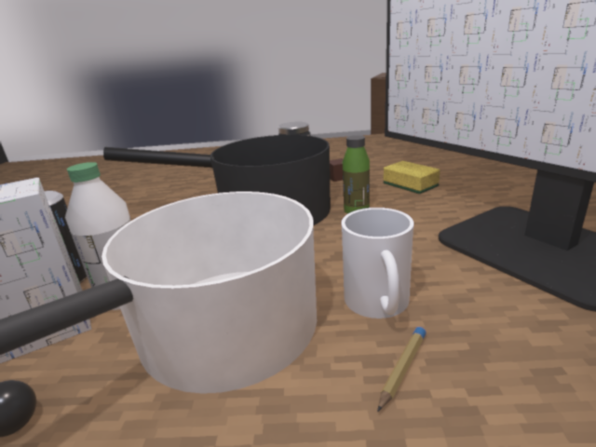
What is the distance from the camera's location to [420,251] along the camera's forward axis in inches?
20.86

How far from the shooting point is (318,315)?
0.426 metres

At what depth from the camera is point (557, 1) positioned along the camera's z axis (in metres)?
0.410

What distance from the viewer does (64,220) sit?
49.2cm

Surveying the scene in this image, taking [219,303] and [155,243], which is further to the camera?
[155,243]

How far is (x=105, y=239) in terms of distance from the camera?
428 millimetres

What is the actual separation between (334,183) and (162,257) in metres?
0.439

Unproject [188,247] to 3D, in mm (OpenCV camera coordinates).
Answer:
(-135, 29, 477)

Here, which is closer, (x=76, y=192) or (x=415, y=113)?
(x=76, y=192)

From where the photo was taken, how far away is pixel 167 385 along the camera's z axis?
35.1 cm

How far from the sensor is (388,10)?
0.605 m

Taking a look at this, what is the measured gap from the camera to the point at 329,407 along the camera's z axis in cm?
31.8

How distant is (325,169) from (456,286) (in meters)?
0.273

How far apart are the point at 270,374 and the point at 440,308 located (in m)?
0.198

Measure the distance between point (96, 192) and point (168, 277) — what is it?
126mm

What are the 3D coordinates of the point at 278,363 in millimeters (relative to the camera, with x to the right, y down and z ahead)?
(-18, 128, 353)

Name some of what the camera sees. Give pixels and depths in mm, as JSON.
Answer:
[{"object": "bottle", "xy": [356, 175], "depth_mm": 624}, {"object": "pot", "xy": [267, 179], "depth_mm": 569}, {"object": "sponge", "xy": [412, 177], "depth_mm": 716}]

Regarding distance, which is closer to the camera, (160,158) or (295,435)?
(295,435)
